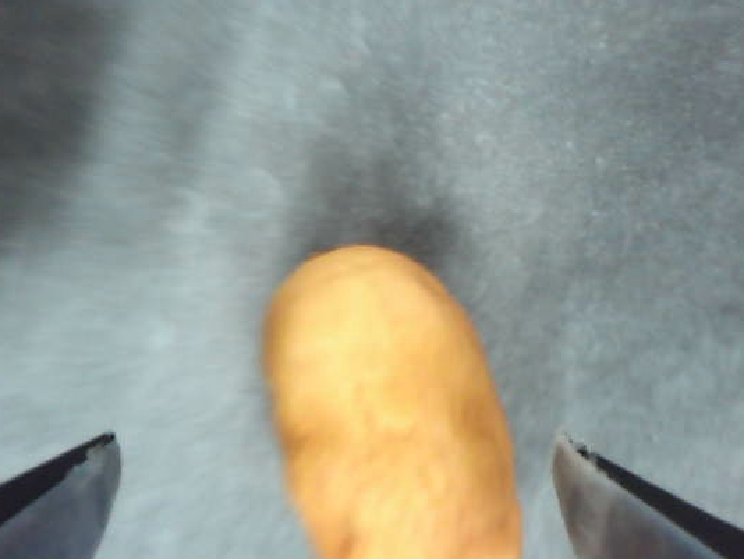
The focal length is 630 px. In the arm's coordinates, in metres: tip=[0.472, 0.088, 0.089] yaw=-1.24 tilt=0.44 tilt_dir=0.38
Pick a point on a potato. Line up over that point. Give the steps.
Potato: at (389, 430)
Spot straight below the gripper: (355, 469)
Error right in the picture ≈ 0.007 m
Error up in the picture ≈ 0.008 m
Picture right, in the arm's axes = (cos(yaw), sin(yaw)) = (cos(-1.24), sin(-1.24)) = (0.325, -0.946)
Picture up, in the arm's axes = (-sin(yaw), cos(yaw)) = (0.946, 0.325)
Move = error right × picture right + error up × picture up = 0.007 × (0.325, -0.946) + 0.008 × (0.946, 0.325) = (0.010, -0.004) m
New position = tip + move = (0.472, 0.088) + (0.010, -0.004) = (0.482, 0.084) m
Length of the move = √(0.010² + (-0.004)²) = 0.011 m
Lined up before moving (within 0.02 m)? 0.011 < 0.02, so yes
